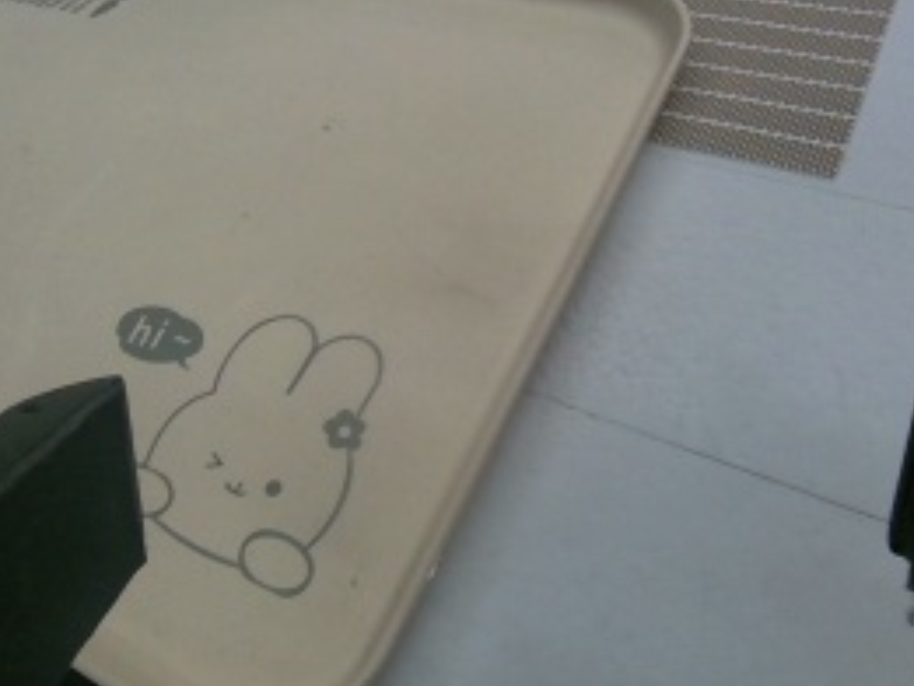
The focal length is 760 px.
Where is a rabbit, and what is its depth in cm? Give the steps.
Position in the image: (250, 456)
Endpoints: (210, 558), (310, 323)
Apparent size = √((310 − 210)² + (558 − 323)²) = 255 px
Actual size ≈ 7.1 cm
Distance from the camera = focal length × actual size ÷ apparent size = 760 × 7.1 ÷ 255 = 21.2 cm
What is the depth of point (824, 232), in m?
0.212
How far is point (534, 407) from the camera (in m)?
0.200
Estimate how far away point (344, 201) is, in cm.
24.9
